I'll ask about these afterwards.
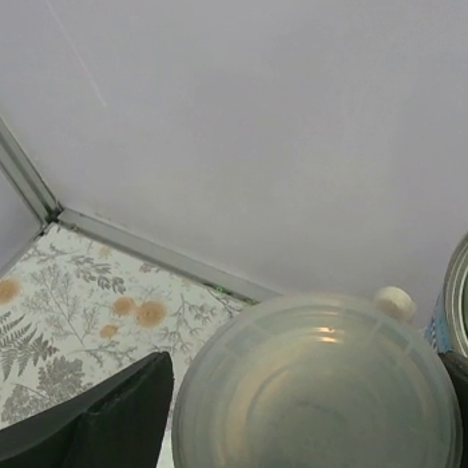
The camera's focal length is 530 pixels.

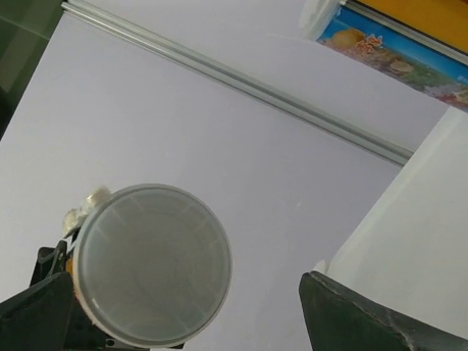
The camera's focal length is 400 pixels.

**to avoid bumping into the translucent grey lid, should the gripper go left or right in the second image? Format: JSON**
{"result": "right"}

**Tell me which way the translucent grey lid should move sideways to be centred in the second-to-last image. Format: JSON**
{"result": "left"}

